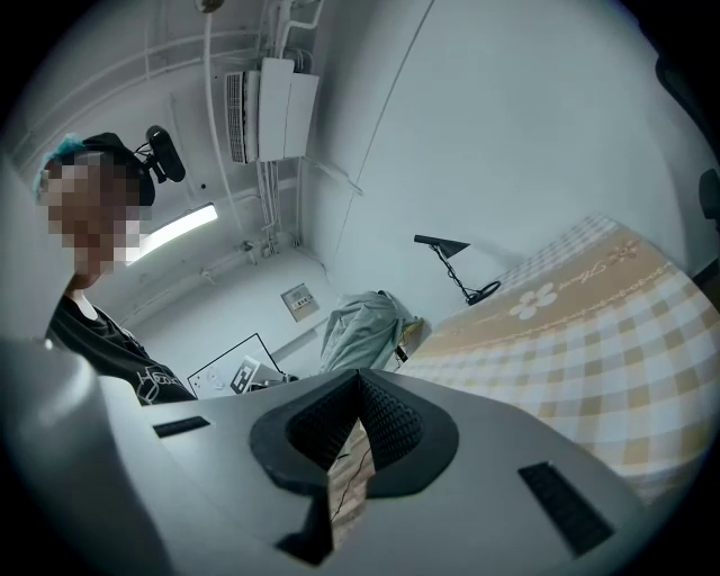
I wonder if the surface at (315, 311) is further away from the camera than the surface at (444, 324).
yes
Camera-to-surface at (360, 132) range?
3.5 ft
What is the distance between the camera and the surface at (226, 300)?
7.2 ft
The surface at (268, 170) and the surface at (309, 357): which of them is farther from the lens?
the surface at (309, 357)
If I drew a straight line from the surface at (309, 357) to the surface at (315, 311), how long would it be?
2.3 ft
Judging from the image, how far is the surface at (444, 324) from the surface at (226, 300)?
9.3 ft
